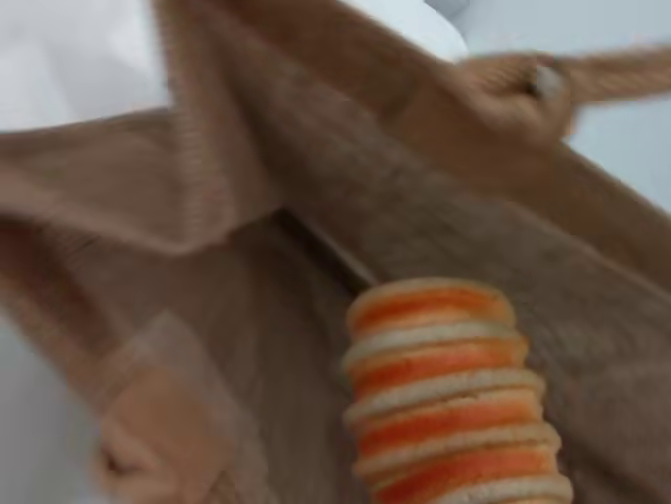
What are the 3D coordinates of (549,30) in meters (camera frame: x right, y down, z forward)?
(0.202, -0.217, 0.625)

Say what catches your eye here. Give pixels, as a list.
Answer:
- burlap inner wall (262, 263)
- bread (451, 410)

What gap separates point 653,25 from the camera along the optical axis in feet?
1.865

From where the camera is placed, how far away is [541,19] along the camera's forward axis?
2.075 ft

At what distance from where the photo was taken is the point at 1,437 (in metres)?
0.239

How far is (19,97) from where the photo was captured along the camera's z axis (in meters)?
0.299

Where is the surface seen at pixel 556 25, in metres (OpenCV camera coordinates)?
(0.207, -0.221, 0.623)

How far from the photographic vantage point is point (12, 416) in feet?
0.797

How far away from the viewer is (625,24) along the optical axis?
1.922 ft

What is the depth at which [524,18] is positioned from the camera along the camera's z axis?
0.643 metres

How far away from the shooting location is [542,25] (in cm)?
63.0
